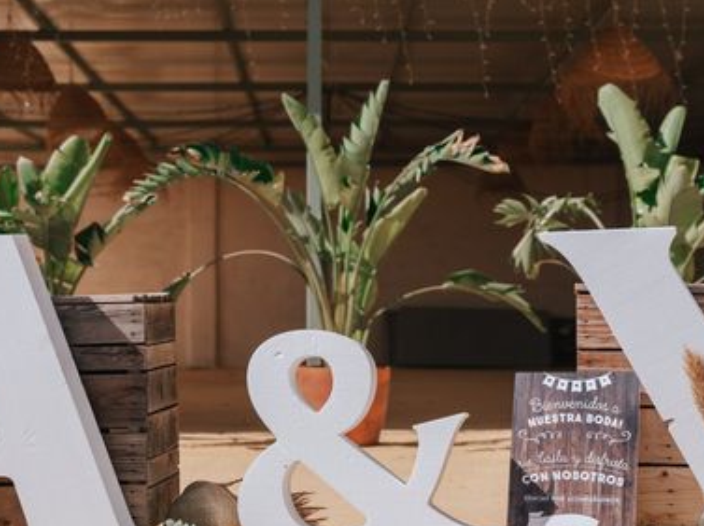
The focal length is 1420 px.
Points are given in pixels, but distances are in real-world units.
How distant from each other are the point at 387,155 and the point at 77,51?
6041 mm

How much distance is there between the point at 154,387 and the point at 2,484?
586 millimetres

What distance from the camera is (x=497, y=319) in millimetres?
15650

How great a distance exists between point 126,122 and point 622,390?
11.9m

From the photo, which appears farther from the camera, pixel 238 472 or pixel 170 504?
pixel 238 472

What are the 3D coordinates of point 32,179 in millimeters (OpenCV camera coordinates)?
(-1522, -396, 6792)

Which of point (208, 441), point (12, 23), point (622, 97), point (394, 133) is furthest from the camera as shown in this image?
point (394, 133)

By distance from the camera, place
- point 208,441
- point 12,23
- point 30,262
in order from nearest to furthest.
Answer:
point 30,262, point 208,441, point 12,23

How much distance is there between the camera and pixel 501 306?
1598 cm

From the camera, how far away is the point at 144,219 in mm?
16999

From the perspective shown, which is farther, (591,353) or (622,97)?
(622,97)

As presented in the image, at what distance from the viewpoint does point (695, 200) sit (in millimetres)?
6453

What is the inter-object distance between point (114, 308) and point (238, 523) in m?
0.83

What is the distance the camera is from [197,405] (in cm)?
1097

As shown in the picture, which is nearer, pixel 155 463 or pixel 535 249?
pixel 155 463

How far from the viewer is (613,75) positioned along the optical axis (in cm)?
897

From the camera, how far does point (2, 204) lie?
5.91 m

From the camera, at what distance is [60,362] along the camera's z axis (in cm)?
459

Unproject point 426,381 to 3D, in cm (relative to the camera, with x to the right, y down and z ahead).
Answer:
(71, 113, 1360)

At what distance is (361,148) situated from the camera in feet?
25.0

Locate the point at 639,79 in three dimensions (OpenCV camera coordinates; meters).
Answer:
(1.82, -1.16, 8.95)

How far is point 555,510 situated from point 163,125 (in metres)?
12.3

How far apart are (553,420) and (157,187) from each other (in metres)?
3.26
